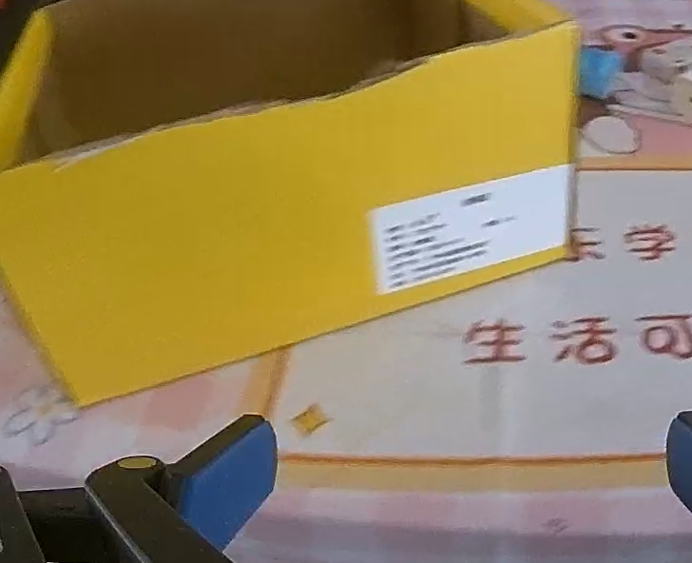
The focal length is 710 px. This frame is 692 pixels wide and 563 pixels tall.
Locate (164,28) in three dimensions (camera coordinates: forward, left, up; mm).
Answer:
(405, 115, 151)

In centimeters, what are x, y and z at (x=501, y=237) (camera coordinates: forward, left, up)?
(29.8, -6.6, 1.9)

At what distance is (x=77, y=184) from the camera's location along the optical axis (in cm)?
23.1

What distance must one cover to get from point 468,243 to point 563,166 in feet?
0.169

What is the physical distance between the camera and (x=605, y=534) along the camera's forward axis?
0.215 metres

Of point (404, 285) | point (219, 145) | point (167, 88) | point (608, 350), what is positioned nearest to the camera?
point (219, 145)

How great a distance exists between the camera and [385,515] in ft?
0.779

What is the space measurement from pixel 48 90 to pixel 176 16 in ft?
0.295

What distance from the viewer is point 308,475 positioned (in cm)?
25.5

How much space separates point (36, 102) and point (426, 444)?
255mm

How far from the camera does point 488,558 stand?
22.5 centimetres

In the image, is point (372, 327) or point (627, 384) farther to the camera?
point (372, 327)

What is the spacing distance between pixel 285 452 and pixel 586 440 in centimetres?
11.2

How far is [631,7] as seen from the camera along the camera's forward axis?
21.45 inches

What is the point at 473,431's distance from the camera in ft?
0.843

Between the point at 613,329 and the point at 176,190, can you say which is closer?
the point at 176,190

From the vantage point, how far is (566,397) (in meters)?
0.260

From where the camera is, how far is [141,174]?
236mm

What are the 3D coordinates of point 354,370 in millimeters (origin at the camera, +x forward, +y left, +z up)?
(290, -3, -36)

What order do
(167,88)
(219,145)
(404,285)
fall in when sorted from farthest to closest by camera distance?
(167,88) > (404,285) > (219,145)

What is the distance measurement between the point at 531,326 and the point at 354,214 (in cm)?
8.9

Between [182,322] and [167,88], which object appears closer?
[182,322]

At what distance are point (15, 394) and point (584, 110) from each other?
1.189 ft
